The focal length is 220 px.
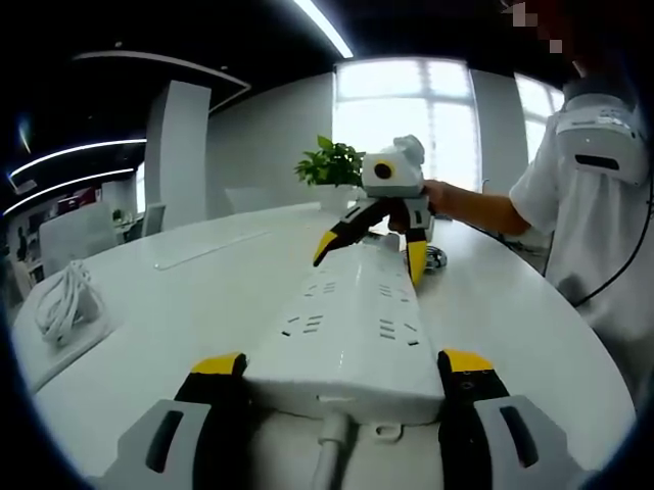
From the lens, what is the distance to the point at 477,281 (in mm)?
221

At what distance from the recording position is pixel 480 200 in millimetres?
315

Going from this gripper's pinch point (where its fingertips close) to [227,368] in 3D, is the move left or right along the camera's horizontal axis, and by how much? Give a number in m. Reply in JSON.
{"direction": "left", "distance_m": 0.046}

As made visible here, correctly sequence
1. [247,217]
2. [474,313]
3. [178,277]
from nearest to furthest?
[474,313], [178,277], [247,217]

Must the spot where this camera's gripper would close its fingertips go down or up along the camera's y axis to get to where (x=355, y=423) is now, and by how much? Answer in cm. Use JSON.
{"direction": "down", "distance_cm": 2.0}

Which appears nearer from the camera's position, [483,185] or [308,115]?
[483,185]

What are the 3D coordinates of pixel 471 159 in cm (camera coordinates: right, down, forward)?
(154.5, -109.1, 195.6)

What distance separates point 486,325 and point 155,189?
10.814ft

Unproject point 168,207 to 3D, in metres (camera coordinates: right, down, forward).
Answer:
(-2.235, -0.627, 2.183)

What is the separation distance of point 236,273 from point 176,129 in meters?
3.195

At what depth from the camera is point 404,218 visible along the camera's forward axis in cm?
28.6

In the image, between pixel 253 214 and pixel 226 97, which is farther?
pixel 226 97

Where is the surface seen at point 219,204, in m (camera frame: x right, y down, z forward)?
(-1.910, -0.818, 3.093)

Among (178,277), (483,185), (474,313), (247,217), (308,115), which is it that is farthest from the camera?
(308,115)

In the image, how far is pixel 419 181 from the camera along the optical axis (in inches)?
9.86

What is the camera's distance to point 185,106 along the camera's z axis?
6.364ft

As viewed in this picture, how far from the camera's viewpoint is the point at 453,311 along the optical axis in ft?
0.536

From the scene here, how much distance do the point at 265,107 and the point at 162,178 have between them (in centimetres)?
171.5

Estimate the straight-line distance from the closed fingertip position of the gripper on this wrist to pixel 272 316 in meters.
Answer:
0.060

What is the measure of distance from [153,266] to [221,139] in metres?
3.501

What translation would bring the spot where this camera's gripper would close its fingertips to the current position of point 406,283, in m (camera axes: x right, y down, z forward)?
(0.060, -0.027, 0.049)

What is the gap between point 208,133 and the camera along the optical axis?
2.794 m

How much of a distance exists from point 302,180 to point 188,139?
254.8cm

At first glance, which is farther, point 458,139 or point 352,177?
point 458,139

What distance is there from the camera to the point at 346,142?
7.871ft

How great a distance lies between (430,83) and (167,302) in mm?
2926

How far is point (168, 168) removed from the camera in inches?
80.53
